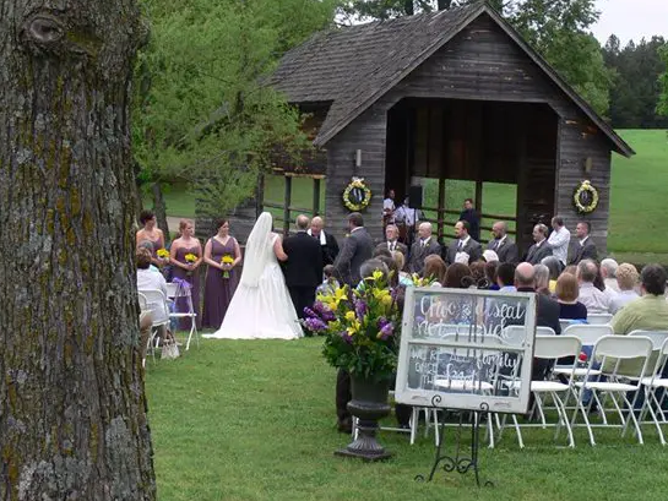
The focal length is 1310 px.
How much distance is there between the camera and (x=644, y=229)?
4789 centimetres

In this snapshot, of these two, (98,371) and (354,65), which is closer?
(98,371)

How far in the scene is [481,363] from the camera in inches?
352

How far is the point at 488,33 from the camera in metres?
27.5

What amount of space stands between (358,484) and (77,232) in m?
3.84

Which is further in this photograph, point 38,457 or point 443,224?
point 443,224

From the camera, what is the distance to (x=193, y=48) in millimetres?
25862

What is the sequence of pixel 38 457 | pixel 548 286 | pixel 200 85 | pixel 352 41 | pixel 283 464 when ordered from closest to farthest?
pixel 38 457 → pixel 283 464 → pixel 548 286 → pixel 200 85 → pixel 352 41

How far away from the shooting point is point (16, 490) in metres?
5.65

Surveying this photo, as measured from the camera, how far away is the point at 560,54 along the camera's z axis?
52240mm

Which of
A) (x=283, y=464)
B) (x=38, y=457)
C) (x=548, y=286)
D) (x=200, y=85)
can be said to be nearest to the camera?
(x=38, y=457)

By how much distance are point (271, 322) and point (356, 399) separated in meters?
7.97

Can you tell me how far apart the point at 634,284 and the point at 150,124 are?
49.1ft

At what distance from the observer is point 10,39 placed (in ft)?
18.5

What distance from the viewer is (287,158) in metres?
29.7

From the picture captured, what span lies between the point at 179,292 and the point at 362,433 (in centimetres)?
770

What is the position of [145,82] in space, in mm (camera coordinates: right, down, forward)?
(-3436, -3059, 23946)

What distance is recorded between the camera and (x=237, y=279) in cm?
1931

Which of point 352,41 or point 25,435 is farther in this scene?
point 352,41

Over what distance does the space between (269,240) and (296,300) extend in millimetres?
1209

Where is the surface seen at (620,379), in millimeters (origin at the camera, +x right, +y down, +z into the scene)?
(2630, 1180, 11892)

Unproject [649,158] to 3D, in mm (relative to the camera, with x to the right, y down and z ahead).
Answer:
(17261, -5039, 71166)

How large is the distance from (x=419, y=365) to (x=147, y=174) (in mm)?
17690
